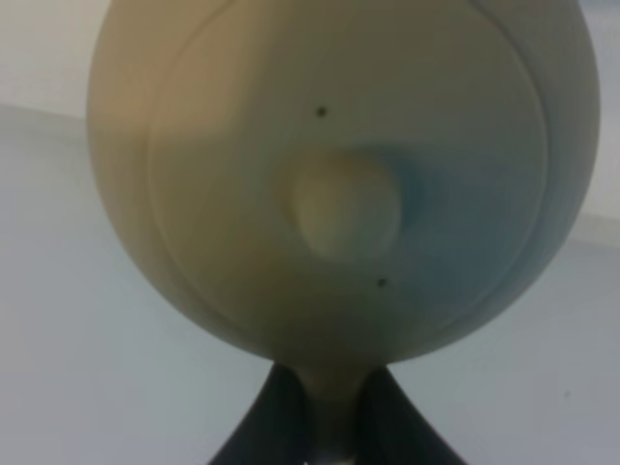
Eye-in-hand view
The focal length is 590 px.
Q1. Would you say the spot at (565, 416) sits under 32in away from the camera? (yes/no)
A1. yes

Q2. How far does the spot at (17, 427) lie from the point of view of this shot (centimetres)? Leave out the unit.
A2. 34.1

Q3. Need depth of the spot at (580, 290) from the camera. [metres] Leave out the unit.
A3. 0.359

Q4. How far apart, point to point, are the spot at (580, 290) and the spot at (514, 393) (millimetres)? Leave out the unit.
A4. 77

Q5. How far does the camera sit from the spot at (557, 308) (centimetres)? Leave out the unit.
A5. 35.6

